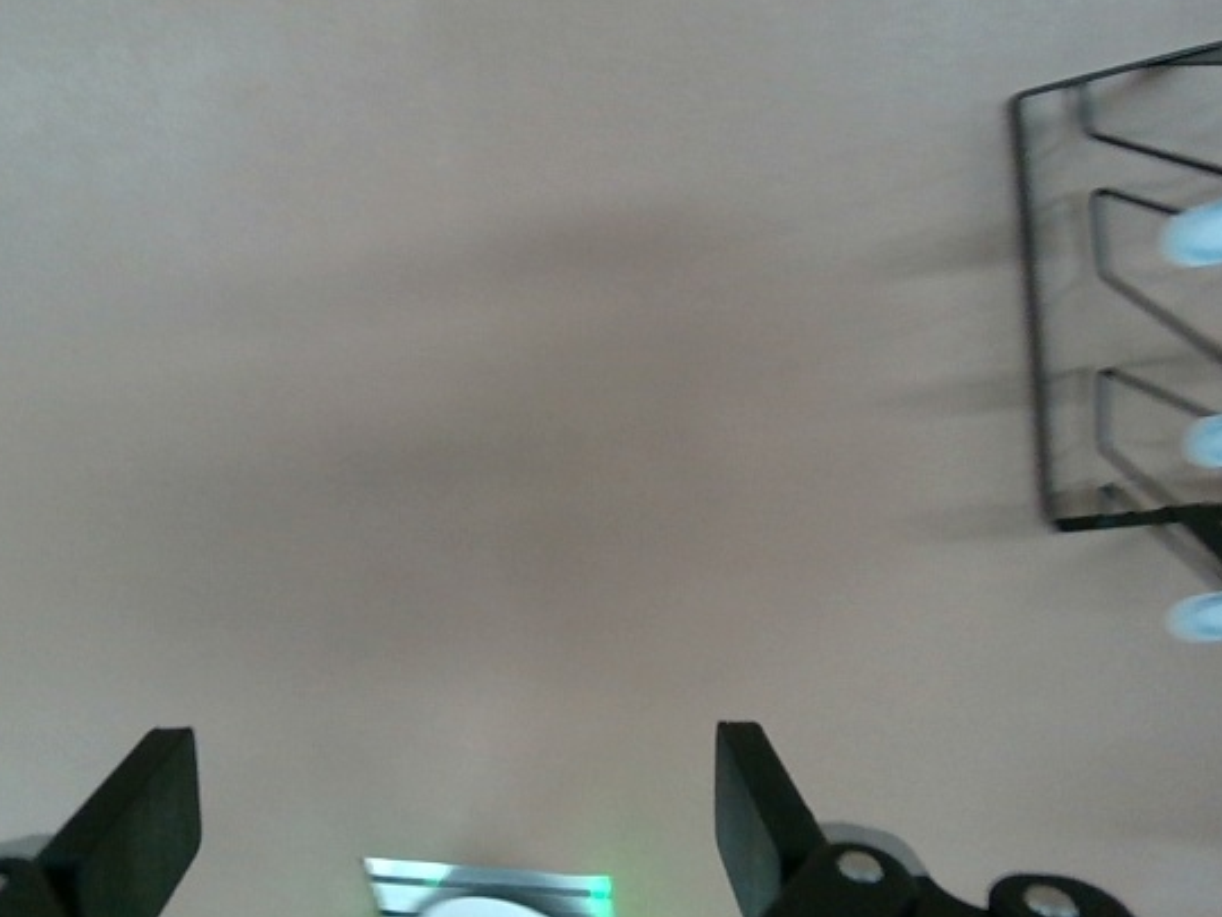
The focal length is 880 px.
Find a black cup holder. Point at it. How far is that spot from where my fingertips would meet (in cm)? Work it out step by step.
Where the fingertips would meet: at (461, 740), depth ≈ 16.4 cm
Black cup holder: at (1112, 309), depth ≈ 42.0 cm
Forward = object depth - fingertip depth = 42.0 - 16.4 = 25.6 cm
Right of the fingertips ≈ 29.8 cm
Down from the fingertips ≈ -11.0 cm
Straight-line distance = sqrt(forward^2 + right^2 + down^2) = sqrt(25.6^2 + 29.8^2 + (-11.0)^2) = 40.8 cm
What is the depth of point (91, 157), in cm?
52.6
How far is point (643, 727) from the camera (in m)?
0.58
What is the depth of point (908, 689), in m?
0.52
